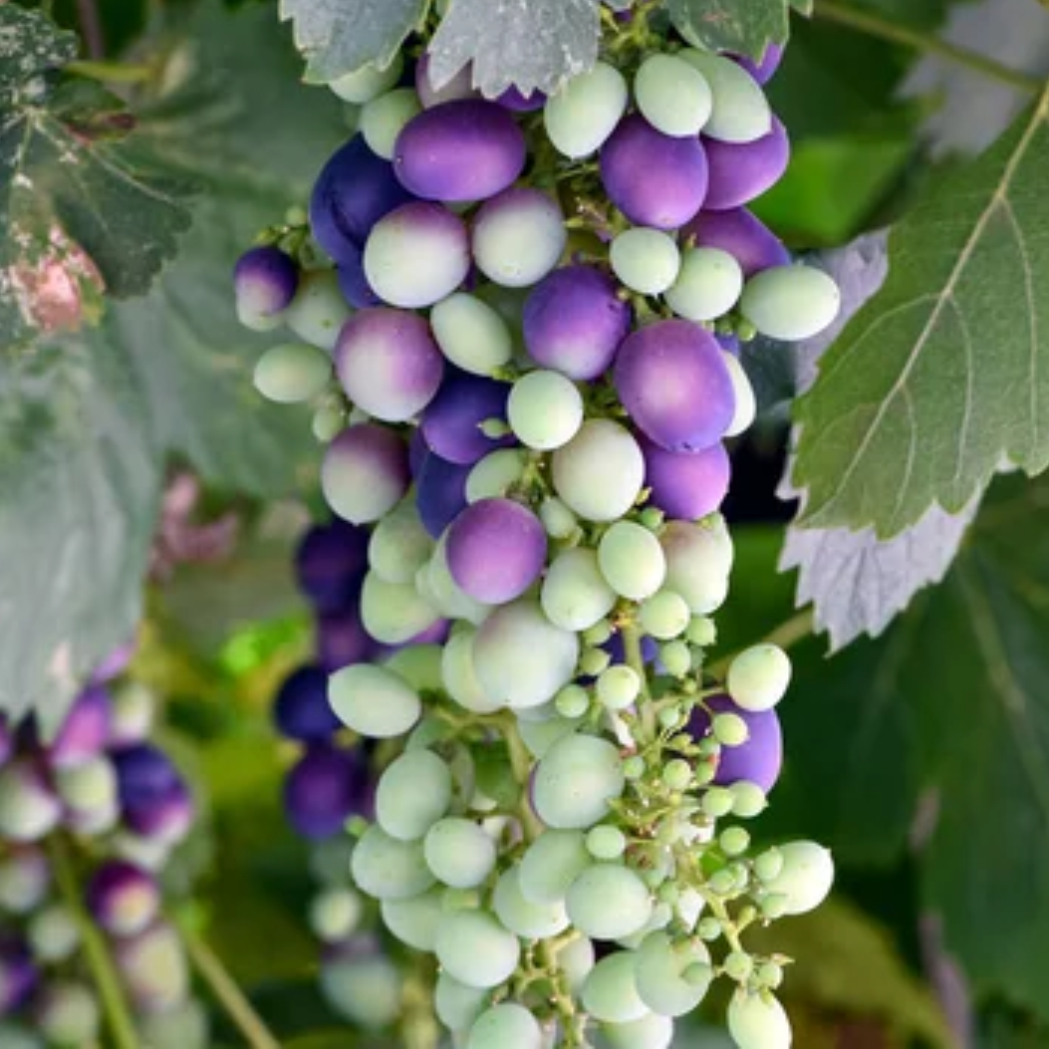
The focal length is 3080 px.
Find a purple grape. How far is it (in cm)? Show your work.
Location: (461, 150)
Edges: (395, 159), (524, 144)
Span in the image = √((524 − 395)² + (159 − 144)²) = 130 px
Real span ≈ 1.8 cm
Distance from the camera = focal length × real span / span in the image = 3080 × 1.8 / 130 = 42.6 cm
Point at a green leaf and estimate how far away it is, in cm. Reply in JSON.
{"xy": [984, 330], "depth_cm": 49.5}
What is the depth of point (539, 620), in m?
0.430
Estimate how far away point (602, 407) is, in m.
0.438
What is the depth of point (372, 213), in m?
0.449
